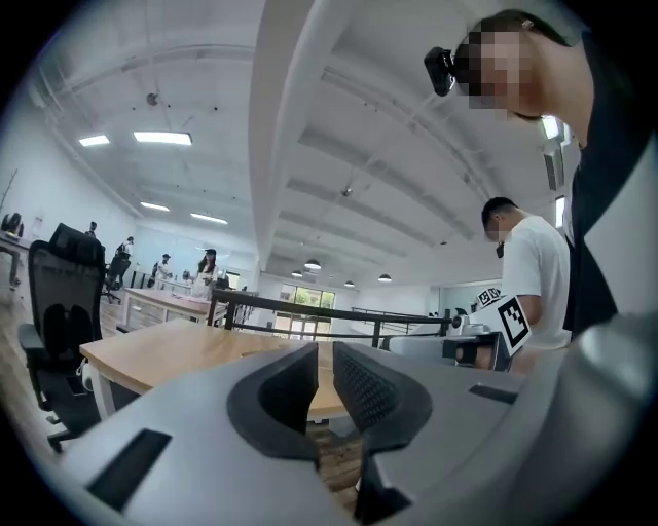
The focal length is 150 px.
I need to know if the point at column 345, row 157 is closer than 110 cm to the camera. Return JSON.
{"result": false}
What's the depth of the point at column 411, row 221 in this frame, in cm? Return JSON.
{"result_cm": 411.3}
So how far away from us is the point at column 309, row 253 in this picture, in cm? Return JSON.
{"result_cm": 636.8}
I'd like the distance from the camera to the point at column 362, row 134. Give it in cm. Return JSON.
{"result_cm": 201.7}
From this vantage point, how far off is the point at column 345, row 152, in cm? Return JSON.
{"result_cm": 239.4}
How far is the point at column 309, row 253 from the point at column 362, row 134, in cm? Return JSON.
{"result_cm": 480.4}
